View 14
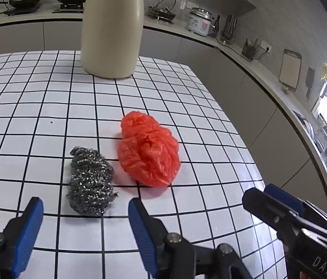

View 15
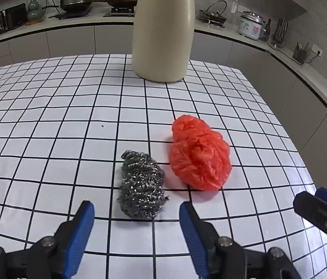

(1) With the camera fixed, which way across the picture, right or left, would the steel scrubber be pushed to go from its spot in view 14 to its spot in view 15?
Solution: Right
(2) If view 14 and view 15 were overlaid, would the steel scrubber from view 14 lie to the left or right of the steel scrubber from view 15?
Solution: Left
